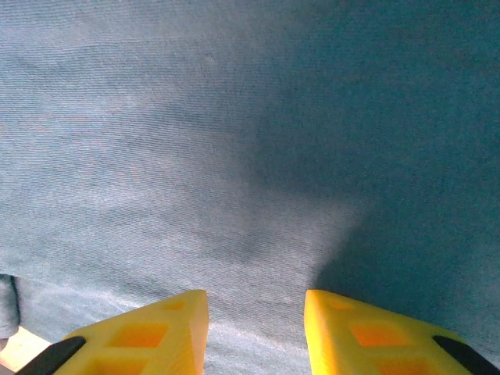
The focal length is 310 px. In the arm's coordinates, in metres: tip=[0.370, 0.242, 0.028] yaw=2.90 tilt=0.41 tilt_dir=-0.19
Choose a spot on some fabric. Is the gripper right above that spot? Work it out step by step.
Fabric: at (255, 152)
Where the gripper would land: (272, 273)
Error right in the picture ≈ -0.004 m
Error up in the picture ≈ 0.043 m
Picture right, in the arm's axes = (cos(yaw), sin(yaw)) = (cos(2.90), sin(2.90)) = (-0.971, 0.239)
Picture up, in the arm's axes = (-sin(yaw), cos(yaw)) = (-0.239, -0.971)
Move = error right × picture right + error up × picture up = -0.004 × (-0.971, 0.239) + 0.043 × (-0.239, -0.971) = (-0.006, -0.043) m
Target = tip + move = (0.370, 0.242) + (-0.006, -0.043) = (0.364, 0.199) m
Length of the move = √((-0.006)² + (-0.043)²) = 0.043 m
Lined up (within 0.02 m)? 0.043 ≥ 0.02, so no
